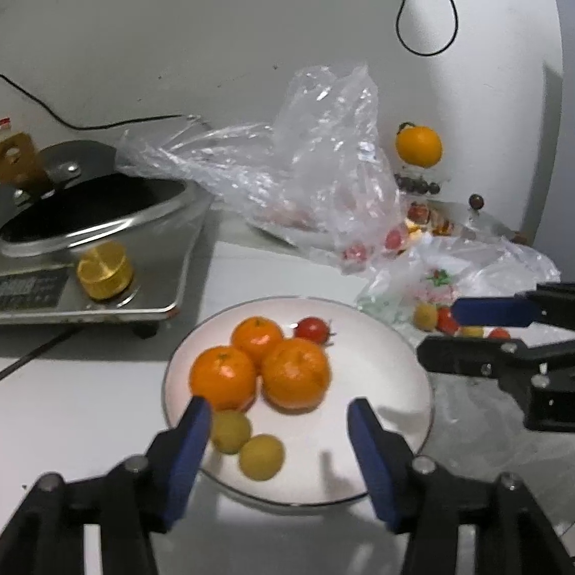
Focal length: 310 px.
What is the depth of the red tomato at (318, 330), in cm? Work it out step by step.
Physical span ≈ 2.7 cm
Edge pixels: (297, 324), (330, 334)
Span in the image = √((330 - 297)² + (334 - 324)²) = 34 px
Depth = focal length × physical span / span in the image = 310 × 2.7 / 34 = 24.6 cm
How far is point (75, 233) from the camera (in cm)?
24.1
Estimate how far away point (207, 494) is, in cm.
16.1
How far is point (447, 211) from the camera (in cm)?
42.9
